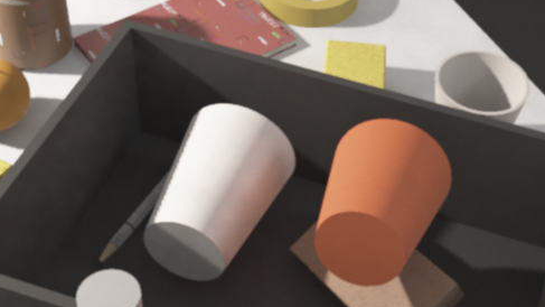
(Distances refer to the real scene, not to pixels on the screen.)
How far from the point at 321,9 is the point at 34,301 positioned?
0.47 metres

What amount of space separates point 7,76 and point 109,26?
0.481 feet

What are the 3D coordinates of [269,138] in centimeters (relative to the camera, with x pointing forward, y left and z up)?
(77.6, 0.2, 1.2)

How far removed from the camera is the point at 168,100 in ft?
2.78

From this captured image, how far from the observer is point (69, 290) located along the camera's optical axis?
773mm

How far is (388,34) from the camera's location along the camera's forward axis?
3.275 feet

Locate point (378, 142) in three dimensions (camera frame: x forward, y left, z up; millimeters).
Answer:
(699, -74, 7)

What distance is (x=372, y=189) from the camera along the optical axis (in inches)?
26.11

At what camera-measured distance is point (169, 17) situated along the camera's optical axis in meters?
0.99

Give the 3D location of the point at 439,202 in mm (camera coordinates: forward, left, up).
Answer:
(709, -118, -35)

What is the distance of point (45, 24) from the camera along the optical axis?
0.91 m

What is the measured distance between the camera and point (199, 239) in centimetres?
72.5

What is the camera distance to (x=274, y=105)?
0.81 meters

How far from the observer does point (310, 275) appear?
0.79 meters
